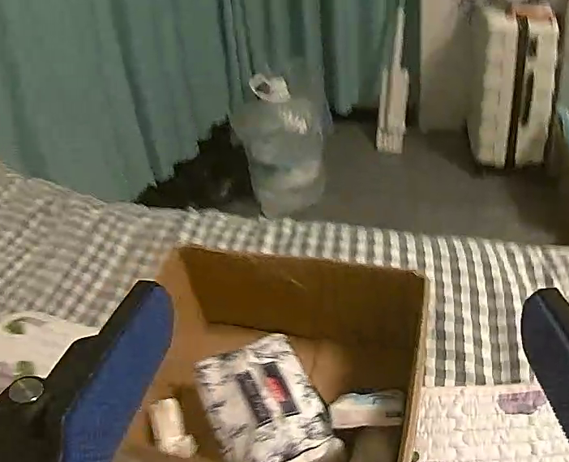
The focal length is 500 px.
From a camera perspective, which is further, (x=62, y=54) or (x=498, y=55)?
(x=498, y=55)

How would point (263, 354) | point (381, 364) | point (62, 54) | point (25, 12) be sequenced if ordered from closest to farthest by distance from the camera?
point (263, 354) → point (381, 364) → point (25, 12) → point (62, 54)

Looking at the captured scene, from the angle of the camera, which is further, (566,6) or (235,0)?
(235,0)

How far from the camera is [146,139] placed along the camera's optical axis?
5.803 ft

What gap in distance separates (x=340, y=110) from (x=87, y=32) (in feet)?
4.14

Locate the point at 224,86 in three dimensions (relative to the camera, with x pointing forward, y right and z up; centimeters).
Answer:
(224.9, -28.6, 66.4)

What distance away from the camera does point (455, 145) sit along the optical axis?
2.01m

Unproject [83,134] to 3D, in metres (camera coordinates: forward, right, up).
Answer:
(1.402, -0.613, 0.268)

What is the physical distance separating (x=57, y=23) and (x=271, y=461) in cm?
129.0

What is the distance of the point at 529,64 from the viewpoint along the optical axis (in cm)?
146.2

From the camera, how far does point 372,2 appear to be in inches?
76.09

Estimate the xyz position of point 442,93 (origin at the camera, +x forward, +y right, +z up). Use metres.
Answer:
(2.037, 0.684, 0.591)

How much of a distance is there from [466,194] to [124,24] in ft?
4.43

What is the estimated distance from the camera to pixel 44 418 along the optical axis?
0.08m

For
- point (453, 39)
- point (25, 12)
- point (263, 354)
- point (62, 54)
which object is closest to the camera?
point (263, 354)

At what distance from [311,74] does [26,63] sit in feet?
4.37

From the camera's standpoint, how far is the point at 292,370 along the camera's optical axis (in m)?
0.39

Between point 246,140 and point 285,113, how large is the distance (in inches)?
6.83

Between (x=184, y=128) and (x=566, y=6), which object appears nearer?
(x=566, y=6)

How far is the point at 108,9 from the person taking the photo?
138.8cm

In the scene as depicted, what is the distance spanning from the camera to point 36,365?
461 millimetres

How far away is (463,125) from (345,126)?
538 millimetres

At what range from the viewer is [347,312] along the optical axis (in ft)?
1.39
